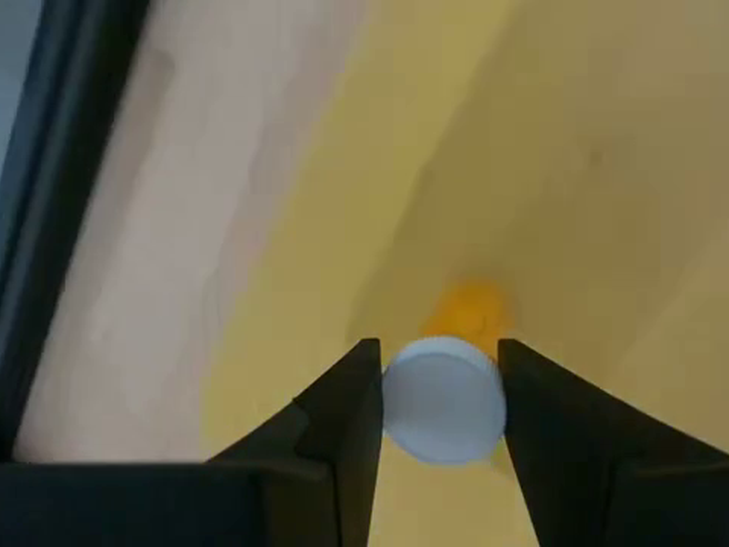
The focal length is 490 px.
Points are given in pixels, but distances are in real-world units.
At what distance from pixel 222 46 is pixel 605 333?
16.2cm

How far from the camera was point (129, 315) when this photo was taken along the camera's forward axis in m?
0.215

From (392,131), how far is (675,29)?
84mm

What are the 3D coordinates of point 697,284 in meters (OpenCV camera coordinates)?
(0.095, 0.003, 0.133)

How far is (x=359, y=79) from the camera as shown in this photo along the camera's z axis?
0.528ft

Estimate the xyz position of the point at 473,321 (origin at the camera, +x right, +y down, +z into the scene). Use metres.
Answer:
(0.033, 0.014, 0.146)

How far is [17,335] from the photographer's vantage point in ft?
0.737

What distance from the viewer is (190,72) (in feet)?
0.607

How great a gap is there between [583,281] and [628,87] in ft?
0.185

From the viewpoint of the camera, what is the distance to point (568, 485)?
69 millimetres

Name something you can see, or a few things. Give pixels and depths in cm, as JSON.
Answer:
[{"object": "tenth bottle", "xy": [442, 391], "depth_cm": 9.6}]

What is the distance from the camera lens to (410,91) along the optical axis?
0.509 feet

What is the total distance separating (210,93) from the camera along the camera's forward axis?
18.3 cm

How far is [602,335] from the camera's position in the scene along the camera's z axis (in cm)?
14.4

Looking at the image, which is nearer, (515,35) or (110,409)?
(515,35)

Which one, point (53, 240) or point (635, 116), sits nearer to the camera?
point (635, 116)

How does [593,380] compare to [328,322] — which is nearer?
[593,380]

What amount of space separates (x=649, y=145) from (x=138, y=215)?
18.5cm
